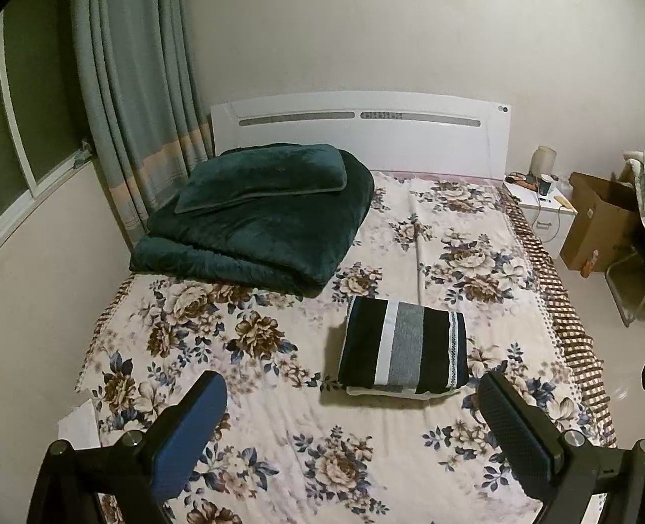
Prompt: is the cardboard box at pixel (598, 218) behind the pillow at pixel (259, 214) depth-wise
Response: yes

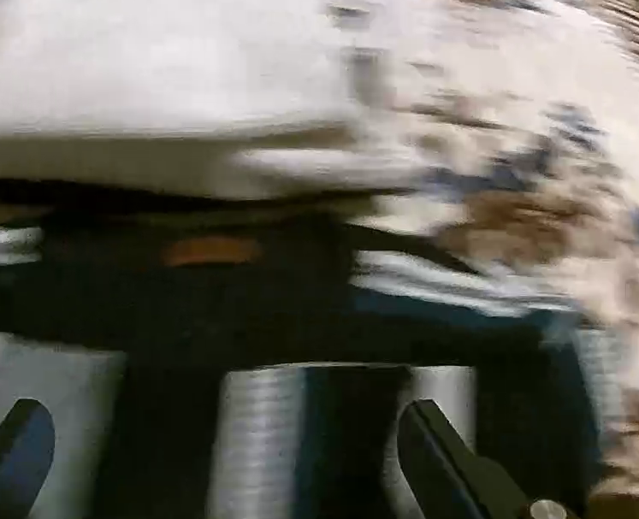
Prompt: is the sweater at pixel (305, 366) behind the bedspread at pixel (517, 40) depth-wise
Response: no

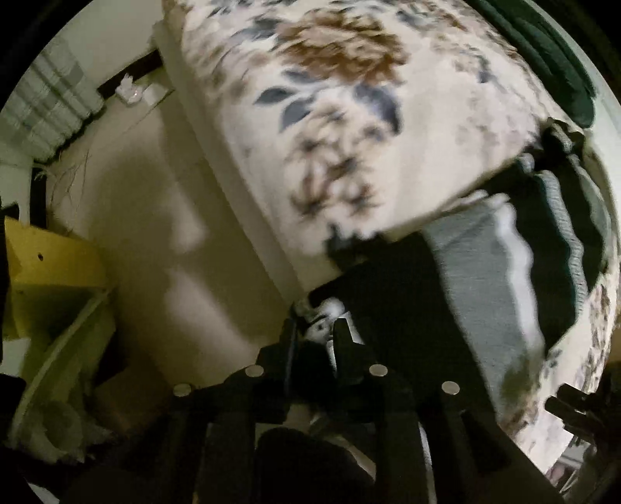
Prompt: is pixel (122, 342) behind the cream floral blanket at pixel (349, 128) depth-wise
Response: yes

